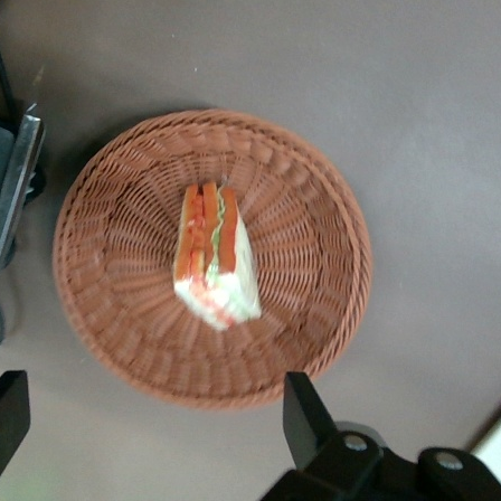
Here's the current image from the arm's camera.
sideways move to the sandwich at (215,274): right: 1.2 inches
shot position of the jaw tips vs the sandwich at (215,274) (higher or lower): lower
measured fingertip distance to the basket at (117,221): 11.5 inches
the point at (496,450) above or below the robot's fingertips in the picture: below
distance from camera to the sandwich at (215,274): 12.4 inches
